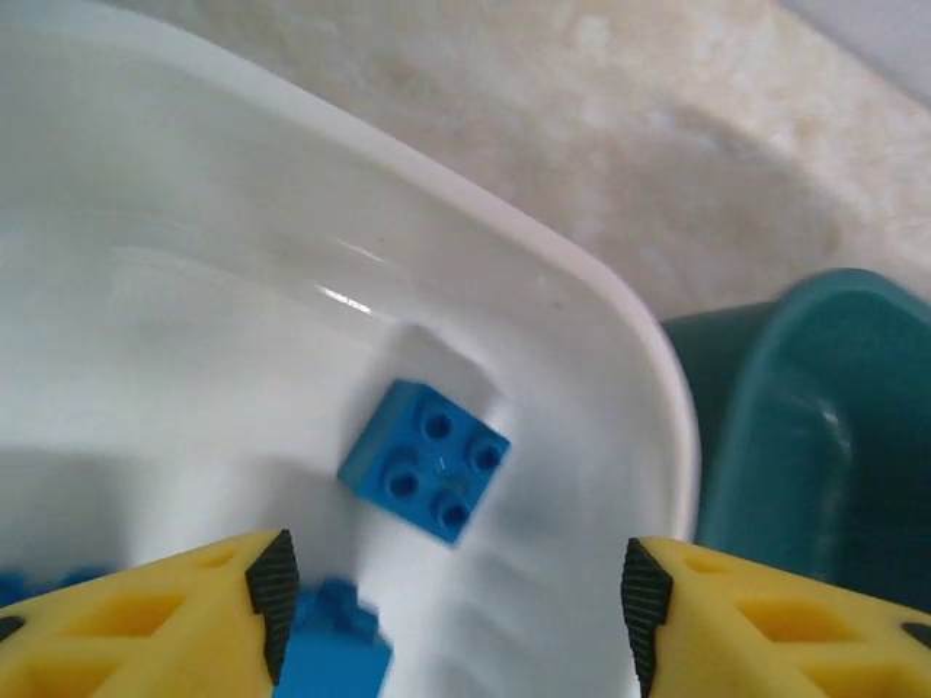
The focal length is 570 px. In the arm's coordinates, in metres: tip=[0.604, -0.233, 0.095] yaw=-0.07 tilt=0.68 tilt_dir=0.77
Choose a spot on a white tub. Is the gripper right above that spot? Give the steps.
White tub: at (218, 291)
Going straight down, the gripper lands at: (364, 503)
Error right in the image: about -0.032 m
Error up in the image: about 0.050 m
Image right, in the arm's axes = (cos(yaw), sin(yaw)) = (cos(-0.07), sin(-0.07)) = (0.998, -0.070)
Image up, in the arm's axes = (-sin(yaw), cos(yaw)) = (0.070, 0.998)
Move = error right * image right + error up * image up = -0.032 * (0.998, -0.070) + 0.050 * (0.070, 0.998) = (-0.028, 0.052) m
Target = tip + move = (0.604, -0.233) + (-0.028, 0.052) = (0.576, -0.181) m
Length of the move = sqrt((-0.028)^2 + 0.052^2) = 0.059 m
Lined up (within 0.02 m)? 0.059 >= 0.02, so no
